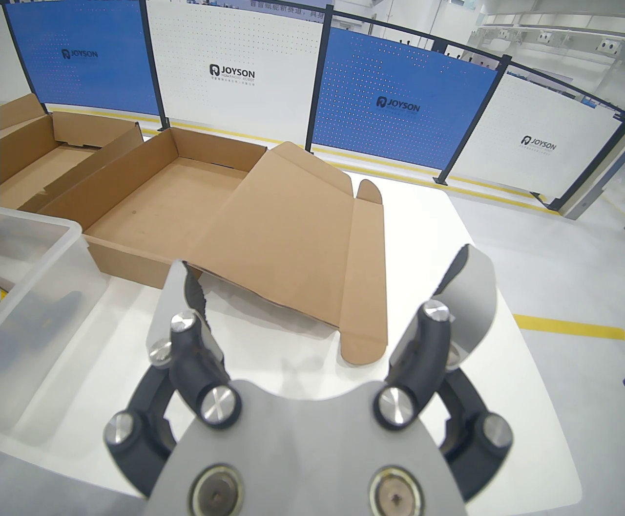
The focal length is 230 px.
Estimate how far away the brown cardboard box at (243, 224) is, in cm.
36.4
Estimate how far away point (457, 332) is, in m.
0.082
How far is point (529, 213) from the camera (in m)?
2.301
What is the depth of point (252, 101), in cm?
214.8
